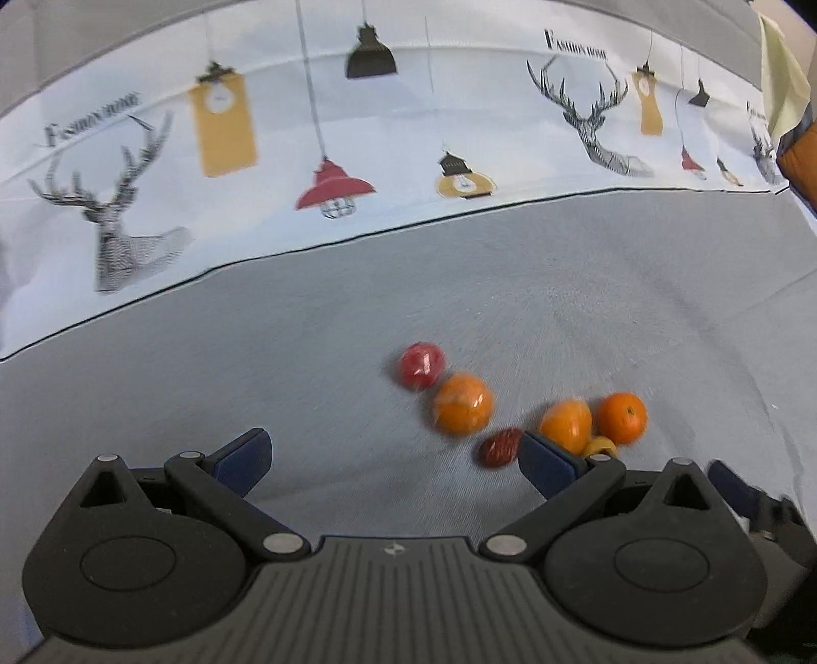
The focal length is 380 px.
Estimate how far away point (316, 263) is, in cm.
31.7
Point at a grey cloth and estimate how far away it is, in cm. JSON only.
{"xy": [682, 298], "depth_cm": 30.0}
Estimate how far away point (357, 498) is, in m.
0.214
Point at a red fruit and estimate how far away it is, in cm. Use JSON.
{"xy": [424, 360], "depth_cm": 24.2}
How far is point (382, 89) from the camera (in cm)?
34.8
